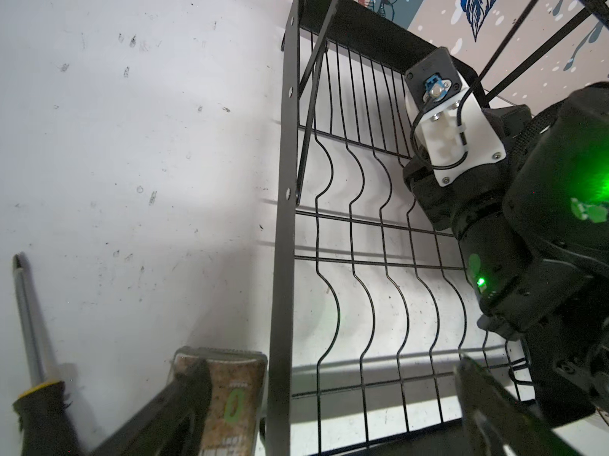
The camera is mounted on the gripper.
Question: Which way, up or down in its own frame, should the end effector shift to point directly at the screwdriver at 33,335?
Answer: The gripper should go down.

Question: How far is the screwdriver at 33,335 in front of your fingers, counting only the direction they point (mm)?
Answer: 43 mm or so.

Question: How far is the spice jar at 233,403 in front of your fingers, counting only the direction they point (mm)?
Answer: 20 mm or so.

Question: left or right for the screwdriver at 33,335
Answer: Left!

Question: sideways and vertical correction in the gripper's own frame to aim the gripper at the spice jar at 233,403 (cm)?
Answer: It's 5.1 cm left and 5.2 cm down in the gripper's frame.

